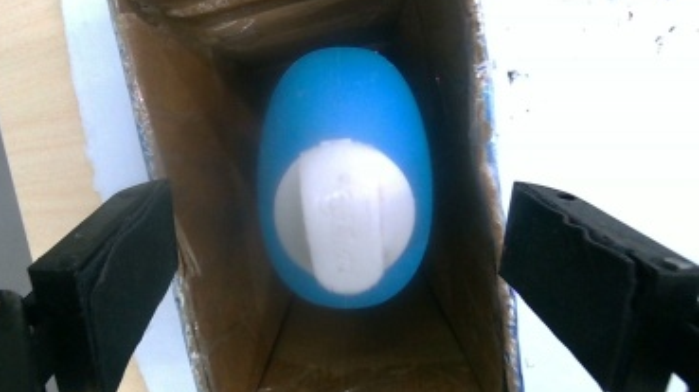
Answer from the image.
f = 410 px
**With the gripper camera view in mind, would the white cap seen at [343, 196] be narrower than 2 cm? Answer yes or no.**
no

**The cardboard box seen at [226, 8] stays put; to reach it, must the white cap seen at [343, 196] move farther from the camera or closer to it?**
farther

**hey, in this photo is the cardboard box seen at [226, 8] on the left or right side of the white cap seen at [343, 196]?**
left

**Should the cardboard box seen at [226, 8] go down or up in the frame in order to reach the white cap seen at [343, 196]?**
down

